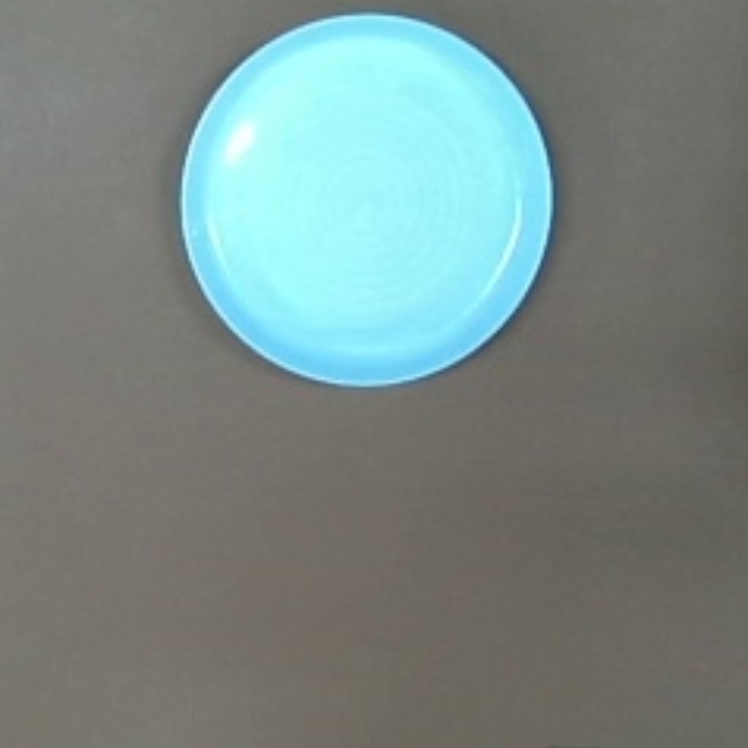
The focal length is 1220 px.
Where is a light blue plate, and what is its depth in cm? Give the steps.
Pixel: (366, 180)
Opposite edges: (183, 201), (551, 201)
Size in the image = 551 − 183 = 368 px
Physical size ≈ 18.6 cm
Distance from the camera = focal length × physical size / size in the image = 1220 × 18.6 / 368 = 61.7 cm
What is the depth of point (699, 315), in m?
0.629
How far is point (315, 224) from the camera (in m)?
0.633
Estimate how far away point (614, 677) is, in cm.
65.7
